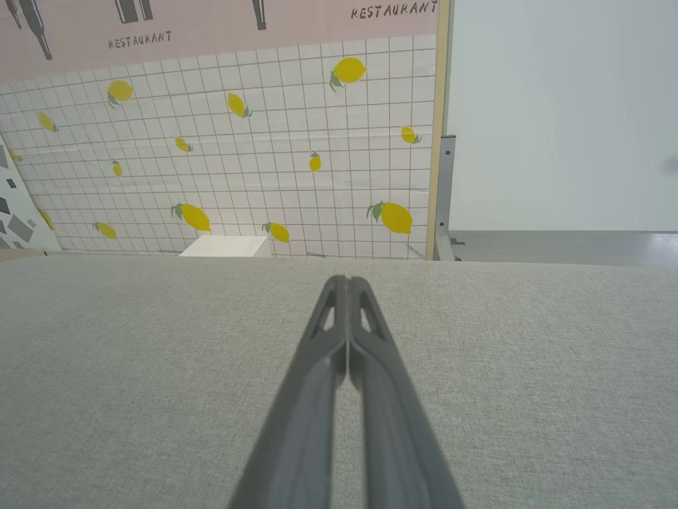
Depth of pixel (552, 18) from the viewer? I'd estimate 79.8 centimetres.
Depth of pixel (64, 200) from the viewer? I'd estimate 108.4 centimetres.
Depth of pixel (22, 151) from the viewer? I'd estimate 101.1 centimetres.
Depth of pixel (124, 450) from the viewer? I'd estimate 23.5 centimetres.
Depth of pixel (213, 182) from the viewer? I'd estimate 96.1 centimetres.
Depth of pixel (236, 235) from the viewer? I'd estimate 103.7 centimetres.
